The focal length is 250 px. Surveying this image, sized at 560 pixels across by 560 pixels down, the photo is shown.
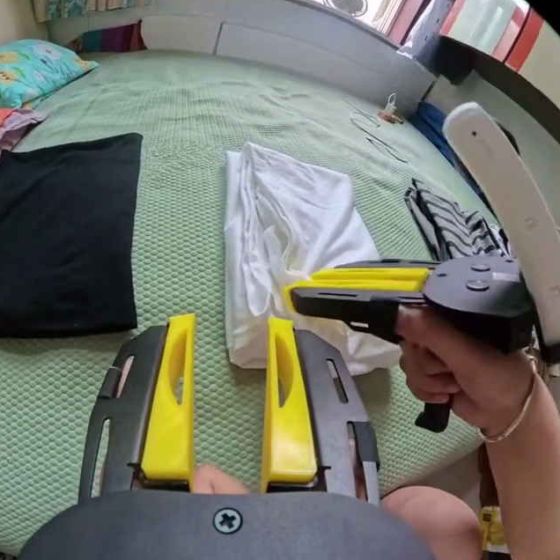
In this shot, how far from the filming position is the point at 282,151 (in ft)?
1.319

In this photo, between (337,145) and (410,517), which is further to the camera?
(337,145)

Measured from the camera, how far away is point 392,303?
0.479 ft

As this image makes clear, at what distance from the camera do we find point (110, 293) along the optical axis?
16.8cm

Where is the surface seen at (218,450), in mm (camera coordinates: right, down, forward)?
(-44, 131, 157)

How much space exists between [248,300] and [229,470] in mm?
141

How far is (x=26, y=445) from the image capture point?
91 millimetres

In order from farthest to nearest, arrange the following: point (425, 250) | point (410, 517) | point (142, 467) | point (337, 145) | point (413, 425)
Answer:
1. point (337, 145)
2. point (425, 250)
3. point (413, 425)
4. point (410, 517)
5. point (142, 467)

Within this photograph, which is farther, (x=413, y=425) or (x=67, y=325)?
(x=413, y=425)

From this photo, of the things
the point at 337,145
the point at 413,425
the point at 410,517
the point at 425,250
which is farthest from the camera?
the point at 337,145

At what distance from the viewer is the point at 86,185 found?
228 millimetres

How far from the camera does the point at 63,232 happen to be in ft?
0.598

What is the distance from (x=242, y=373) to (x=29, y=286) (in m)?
0.206

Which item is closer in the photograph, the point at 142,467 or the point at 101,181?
the point at 142,467

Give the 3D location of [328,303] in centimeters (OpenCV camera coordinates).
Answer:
(3.3, 1.5, 16.8)

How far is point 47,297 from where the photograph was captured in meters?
0.143

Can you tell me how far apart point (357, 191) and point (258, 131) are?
0.202 metres

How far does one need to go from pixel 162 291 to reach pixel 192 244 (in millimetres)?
60

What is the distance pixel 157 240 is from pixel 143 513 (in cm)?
23.0

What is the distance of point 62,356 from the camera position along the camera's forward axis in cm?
14.1

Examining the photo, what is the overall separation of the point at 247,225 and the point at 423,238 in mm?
352

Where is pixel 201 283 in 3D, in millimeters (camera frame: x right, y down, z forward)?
(-71, 2, 216)

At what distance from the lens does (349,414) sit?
0.244 feet
